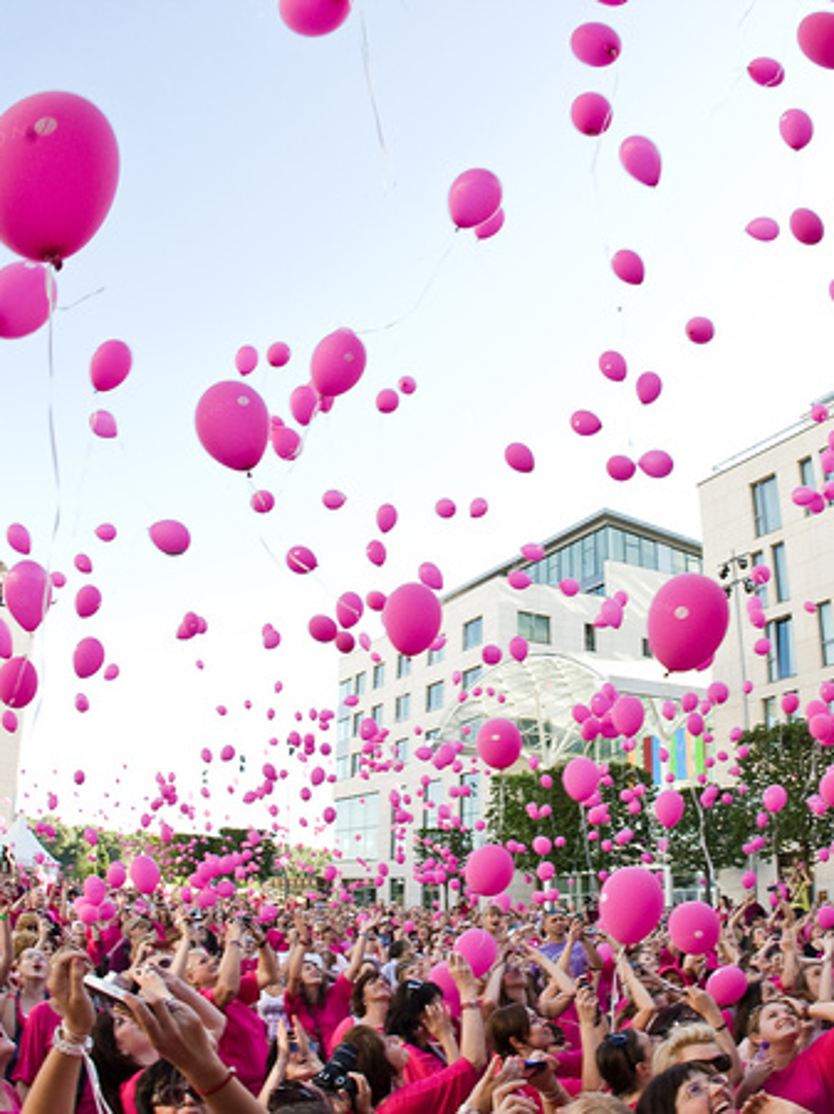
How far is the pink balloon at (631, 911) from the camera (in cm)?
534.4
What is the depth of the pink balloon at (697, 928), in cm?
571.9
